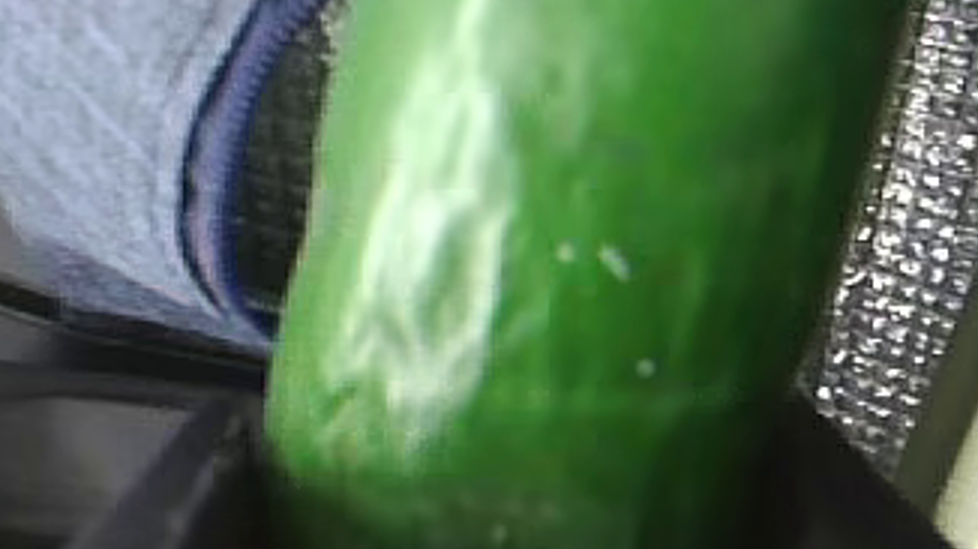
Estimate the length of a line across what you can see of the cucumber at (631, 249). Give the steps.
Real size ≈ 3.5 cm
Edge pixels: (312, 173), (822, 296)
Size in the image = √((822 - 312)² + (296 - 173)²) = 525 px
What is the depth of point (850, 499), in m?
0.097
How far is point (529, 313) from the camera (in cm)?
9.1
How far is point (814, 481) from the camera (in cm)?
10.0
